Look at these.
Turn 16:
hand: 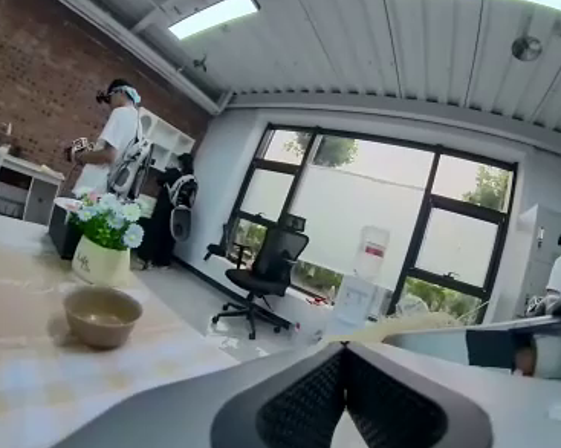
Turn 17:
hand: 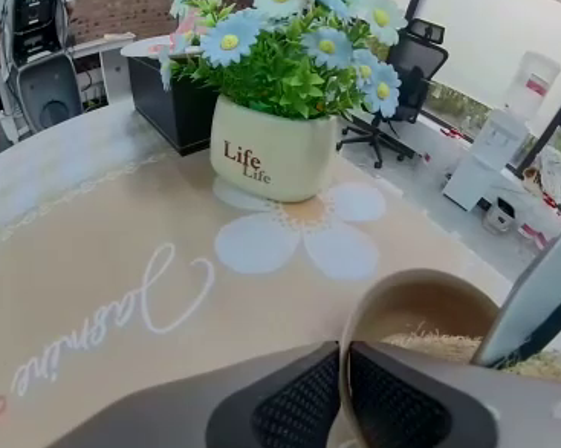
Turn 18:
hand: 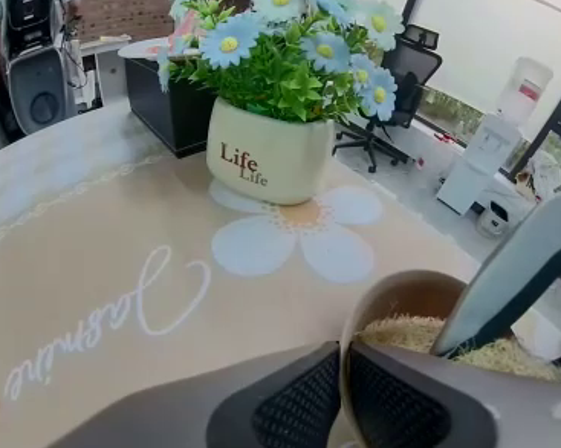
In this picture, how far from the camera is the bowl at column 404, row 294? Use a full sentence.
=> Looking through the camera, the bowl at column 404, row 294 is about 0.12 meters away.
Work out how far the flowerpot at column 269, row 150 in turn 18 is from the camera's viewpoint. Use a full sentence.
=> The distance between the camera and the flowerpot at column 269, row 150 in turn 18 comes out to 0.19 meters.
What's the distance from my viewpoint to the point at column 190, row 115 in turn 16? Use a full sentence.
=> As far as I can tell, the point at column 190, row 115 in turn 16 is 3.72 meters from the camera.
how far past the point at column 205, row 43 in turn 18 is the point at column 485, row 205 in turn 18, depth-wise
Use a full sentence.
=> The depth gap between the point at column 205, row 43 in turn 18 and the farther point at column 485, row 205 in turn 18 is 1.37 meters.
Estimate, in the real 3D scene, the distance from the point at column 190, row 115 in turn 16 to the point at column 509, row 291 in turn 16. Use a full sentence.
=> A string stretched from the point at column 190, row 115 in turn 16 to the point at column 509, row 291 in turn 16 would measure 4.79 meters.
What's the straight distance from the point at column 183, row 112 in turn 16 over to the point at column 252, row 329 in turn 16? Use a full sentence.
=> The segment joining the point at column 183, row 112 in turn 16 and the point at column 252, row 329 in turn 16 has a length of 3.42 meters.
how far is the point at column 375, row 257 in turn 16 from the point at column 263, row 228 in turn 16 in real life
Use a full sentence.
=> Measured point to point, the point at column 263, row 228 in turn 16 and the point at column 375, row 257 in turn 16 are 1.81 meters apart.
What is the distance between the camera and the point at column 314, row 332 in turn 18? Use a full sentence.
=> The estimated depth of the point at column 314, row 332 in turn 18 from the camera is 0.14 meters.
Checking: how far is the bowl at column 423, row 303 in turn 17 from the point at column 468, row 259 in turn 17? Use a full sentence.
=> The estimated distance from the point at column 468, row 259 in turn 17 to the bowl at column 423, row 303 in turn 17 is 0.12 meters.
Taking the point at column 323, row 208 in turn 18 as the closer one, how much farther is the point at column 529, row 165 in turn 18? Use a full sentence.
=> Seen from the camera, the point at column 529, row 165 in turn 18 lies further off than the point at column 323, row 208 in turn 18 by about 1.00 meters.
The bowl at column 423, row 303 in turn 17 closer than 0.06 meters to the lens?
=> no
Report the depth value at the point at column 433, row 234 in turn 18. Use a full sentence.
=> Measured from the camera, the point at column 433, row 234 in turn 18 is 0.21 meters away.
